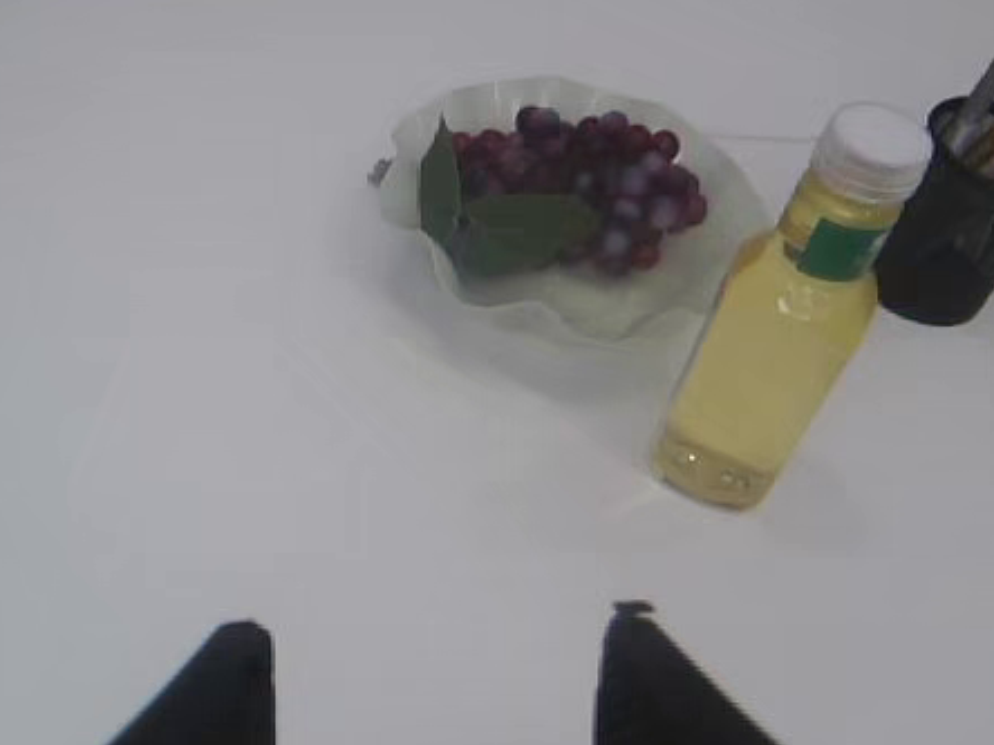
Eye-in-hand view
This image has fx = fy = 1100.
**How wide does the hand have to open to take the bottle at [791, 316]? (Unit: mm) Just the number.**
59

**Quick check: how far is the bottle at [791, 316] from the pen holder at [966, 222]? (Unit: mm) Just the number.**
202

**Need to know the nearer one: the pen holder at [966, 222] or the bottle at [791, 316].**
bottle

